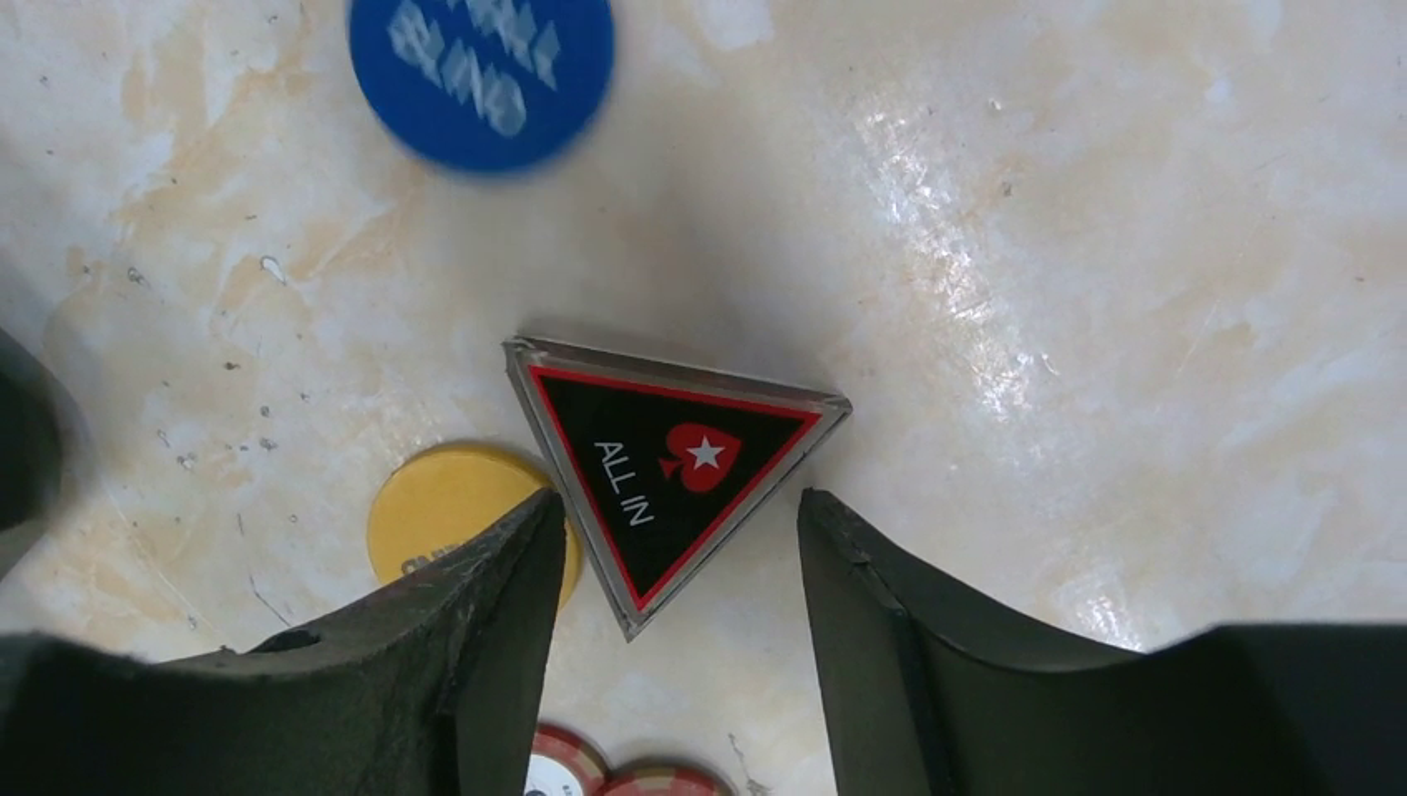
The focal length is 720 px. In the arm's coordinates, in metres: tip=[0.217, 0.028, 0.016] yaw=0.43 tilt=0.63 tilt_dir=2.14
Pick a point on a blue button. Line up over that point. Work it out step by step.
Blue button: at (481, 67)
Spot straight below the gripper: (685, 501)
Offset right in the picture ≈ -0.037 m
Offset up in the picture ≈ 0.083 m
Picture right, in the arm's axes = (cos(yaw), sin(yaw)) = (cos(0.43), sin(0.43)) = (0.909, 0.417)
Picture up, in the arm's axes = (-sin(yaw), cos(yaw)) = (-0.417, 0.909)
Move = offset right · picture right + offset up · picture up = -0.037 · (0.909, 0.417) + 0.083 · (-0.417, 0.909) = (-0.068, 0.060) m
New position = tip + move = (0.217, 0.028) + (-0.068, 0.060) = (0.149, 0.088) m
Length of the move = √((-0.068)² + 0.060²) = 0.091 m
Already lined up (within 0.02 m)? 0.091 ≥ 0.02, so no
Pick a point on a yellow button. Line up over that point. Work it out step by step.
Yellow button: at (435, 506)
Spot straight below the gripper: (685, 501)
Offset right in the picture ≈ -0.055 m
Offset up in the picture ≈ -0.005 m
Picture right, in the arm's axes = (cos(yaw), sin(yaw)) = (cos(0.43), sin(0.43)) = (0.909, 0.417)
Picture up, in the arm's axes = (-sin(yaw), cos(yaw)) = (-0.417, 0.909)
Move = offset right · picture right + offset up · picture up = -0.055 · (0.909, 0.417) + (-0.005) · (-0.417, 0.909) = (-0.048, -0.027) m
New position = tip + move = (0.217, 0.028) + (-0.048, -0.027) = (0.169, 0.001) m
Length of the move = √((-0.048)² + (-0.027)²) = 0.055 m
Already lined up (within 0.02 m)? 0.055 ≥ 0.02, so no
